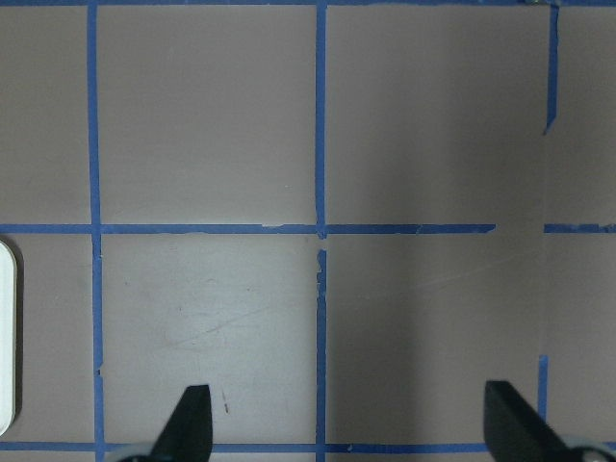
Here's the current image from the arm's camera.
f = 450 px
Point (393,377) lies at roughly 483 mm from the camera.
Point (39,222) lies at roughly 475 mm from the camera.
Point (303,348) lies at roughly 482 mm from the camera.
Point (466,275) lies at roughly 477 mm from the camera.
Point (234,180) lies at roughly 473 mm from the camera.
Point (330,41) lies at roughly 466 mm from the camera.
